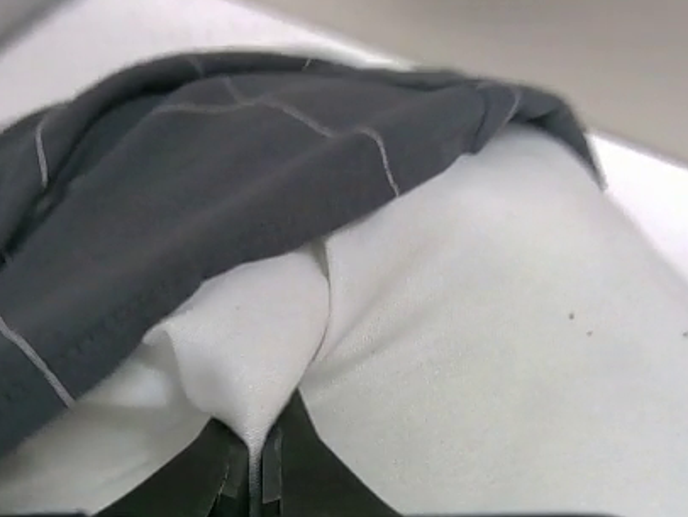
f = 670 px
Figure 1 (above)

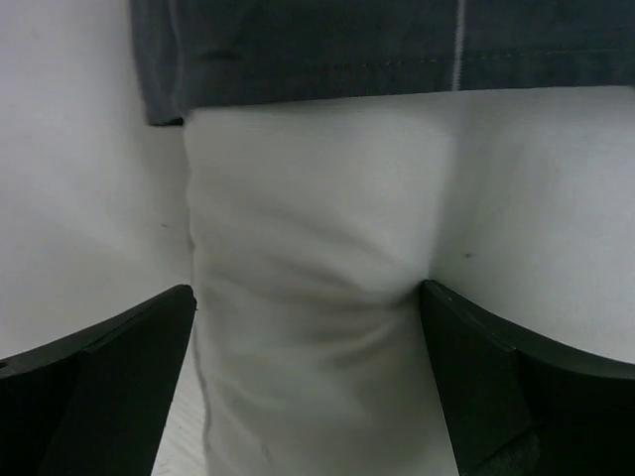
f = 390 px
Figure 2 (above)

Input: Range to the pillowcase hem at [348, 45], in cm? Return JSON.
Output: {"answer_cm": 11.8}
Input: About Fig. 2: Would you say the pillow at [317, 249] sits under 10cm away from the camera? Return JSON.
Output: {"answer": false}
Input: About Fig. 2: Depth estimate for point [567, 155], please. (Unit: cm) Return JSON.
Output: {"answer_cm": 13.1}
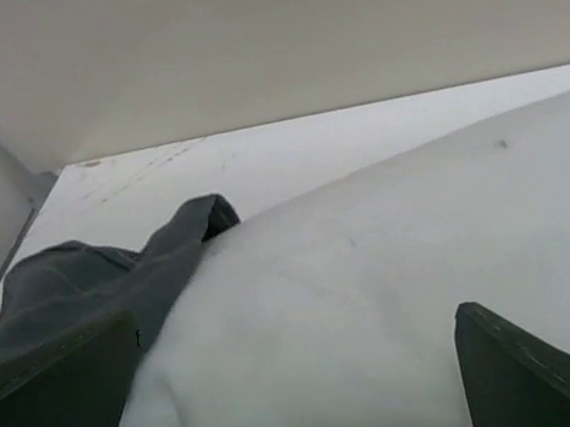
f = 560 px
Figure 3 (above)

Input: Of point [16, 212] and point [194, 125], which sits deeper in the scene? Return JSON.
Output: {"answer": "point [16, 212]"}
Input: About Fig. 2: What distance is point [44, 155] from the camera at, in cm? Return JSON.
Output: {"answer_cm": 22.3}
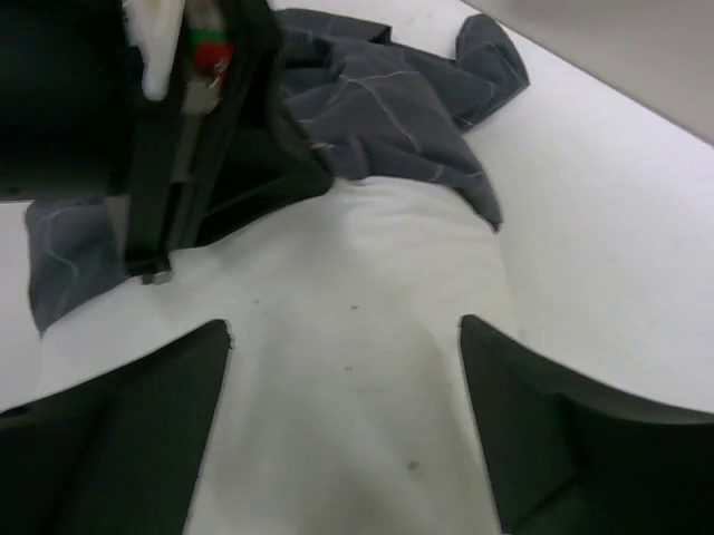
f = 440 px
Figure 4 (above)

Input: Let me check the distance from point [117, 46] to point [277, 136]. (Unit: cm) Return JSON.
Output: {"answer_cm": 6.0}
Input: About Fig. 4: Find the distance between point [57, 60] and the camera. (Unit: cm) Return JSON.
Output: {"answer_cm": 9.9}
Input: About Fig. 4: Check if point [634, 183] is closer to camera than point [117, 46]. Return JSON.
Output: {"answer": false}
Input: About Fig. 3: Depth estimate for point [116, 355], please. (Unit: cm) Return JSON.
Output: {"answer_cm": 13.5}
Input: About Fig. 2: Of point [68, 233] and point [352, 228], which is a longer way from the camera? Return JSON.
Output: {"answer": "point [68, 233]"}
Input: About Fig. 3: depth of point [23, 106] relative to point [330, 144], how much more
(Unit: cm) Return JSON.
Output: {"answer_cm": 14.9}
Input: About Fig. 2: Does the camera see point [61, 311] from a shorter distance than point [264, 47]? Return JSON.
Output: {"answer": false}
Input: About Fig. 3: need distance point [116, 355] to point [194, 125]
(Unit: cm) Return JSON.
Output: {"answer_cm": 59.0}
